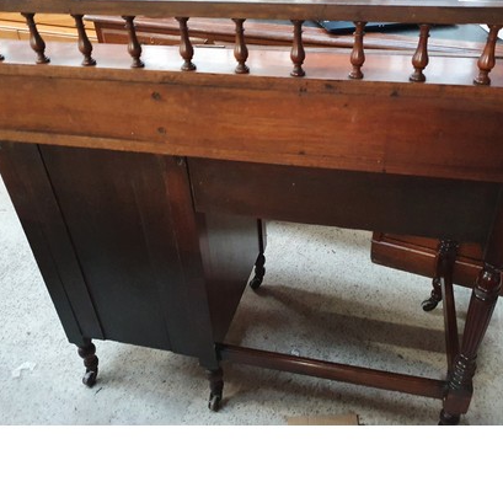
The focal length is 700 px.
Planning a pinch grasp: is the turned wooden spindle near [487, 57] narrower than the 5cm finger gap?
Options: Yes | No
Yes
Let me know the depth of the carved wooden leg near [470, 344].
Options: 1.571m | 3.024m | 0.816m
1.571m
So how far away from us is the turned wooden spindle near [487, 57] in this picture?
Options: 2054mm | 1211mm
1211mm
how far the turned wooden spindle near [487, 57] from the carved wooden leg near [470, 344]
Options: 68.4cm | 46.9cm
68.4cm
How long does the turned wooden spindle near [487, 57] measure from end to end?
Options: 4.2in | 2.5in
4.2in
